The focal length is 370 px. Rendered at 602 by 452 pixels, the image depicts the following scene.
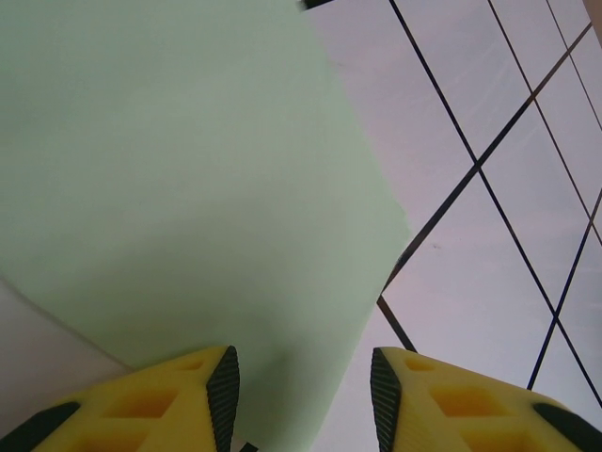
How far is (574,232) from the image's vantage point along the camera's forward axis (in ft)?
0.799

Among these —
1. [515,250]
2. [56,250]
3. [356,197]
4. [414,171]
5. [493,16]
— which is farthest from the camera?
[493,16]

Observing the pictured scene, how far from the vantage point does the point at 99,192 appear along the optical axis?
0.291 feet

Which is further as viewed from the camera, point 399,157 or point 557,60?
point 557,60

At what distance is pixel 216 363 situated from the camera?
0.260ft

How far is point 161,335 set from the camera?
0.300 feet

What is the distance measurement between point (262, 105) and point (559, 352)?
0.681ft

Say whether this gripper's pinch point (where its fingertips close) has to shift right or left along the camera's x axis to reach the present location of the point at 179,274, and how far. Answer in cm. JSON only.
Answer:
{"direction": "left", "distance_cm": 3.3}

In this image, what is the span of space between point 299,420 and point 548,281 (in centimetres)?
17.8

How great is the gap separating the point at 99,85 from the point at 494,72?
214 millimetres

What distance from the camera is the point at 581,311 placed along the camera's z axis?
0.230 metres

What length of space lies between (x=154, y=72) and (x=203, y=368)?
78 millimetres

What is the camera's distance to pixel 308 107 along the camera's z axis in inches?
5.15

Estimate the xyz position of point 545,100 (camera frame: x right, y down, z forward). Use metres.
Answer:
(0.169, -0.088, 0.253)

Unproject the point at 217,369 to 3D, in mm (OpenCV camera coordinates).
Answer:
(-17, 29, 77)

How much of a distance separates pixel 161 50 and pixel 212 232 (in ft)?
0.173

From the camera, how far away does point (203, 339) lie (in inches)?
3.82

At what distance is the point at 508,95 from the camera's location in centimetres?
22.2

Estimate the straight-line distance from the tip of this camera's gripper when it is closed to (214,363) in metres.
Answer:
0.025

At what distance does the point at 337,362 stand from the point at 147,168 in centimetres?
8.2

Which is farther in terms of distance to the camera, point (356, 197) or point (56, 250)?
point (356, 197)

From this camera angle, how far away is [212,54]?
0.112 meters

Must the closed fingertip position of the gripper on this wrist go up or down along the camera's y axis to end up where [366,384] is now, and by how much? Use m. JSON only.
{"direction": "down", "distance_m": 0.018}

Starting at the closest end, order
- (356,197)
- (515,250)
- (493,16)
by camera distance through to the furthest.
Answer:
(356,197) → (515,250) → (493,16)

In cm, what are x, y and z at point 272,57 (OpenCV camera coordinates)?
(-0.9, -5.8, 12.5)

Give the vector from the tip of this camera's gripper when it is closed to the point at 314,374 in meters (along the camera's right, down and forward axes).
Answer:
(0.003, 0.011, 0.020)

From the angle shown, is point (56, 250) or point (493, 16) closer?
point (56, 250)
